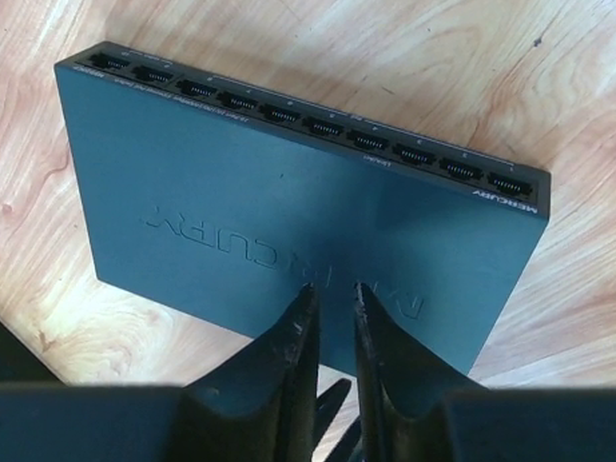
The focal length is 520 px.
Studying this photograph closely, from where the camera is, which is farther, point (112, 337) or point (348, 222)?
point (112, 337)

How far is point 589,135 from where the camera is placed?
0.143m

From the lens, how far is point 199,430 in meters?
0.039

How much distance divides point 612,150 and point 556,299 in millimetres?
61

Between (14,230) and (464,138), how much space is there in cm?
23.7

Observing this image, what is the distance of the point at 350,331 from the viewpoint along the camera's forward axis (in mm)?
192

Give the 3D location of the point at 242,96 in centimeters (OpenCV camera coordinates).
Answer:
(-2.1, -4.3, 16.5)

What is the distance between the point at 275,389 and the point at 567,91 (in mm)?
117

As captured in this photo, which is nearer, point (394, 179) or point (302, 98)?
point (394, 179)

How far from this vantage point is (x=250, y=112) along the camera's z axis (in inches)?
6.26

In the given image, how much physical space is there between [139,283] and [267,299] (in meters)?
0.060

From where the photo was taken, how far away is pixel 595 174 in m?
0.149

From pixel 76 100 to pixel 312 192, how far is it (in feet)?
0.274

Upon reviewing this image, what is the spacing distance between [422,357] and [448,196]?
65mm

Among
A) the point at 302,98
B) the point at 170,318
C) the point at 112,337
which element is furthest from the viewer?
the point at 112,337

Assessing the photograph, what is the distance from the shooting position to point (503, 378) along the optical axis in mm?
213

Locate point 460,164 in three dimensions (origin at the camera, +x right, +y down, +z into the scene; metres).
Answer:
(0.045, -0.020, 0.151)

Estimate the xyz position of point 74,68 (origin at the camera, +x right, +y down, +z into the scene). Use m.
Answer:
(-0.073, -0.051, 0.165)

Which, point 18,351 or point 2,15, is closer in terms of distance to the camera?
point 2,15

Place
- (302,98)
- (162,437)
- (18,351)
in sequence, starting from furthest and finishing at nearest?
(18,351), (302,98), (162,437)

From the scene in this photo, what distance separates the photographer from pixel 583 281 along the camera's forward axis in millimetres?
172

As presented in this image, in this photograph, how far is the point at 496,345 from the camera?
8.03 inches

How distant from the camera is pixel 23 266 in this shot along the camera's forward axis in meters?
0.296
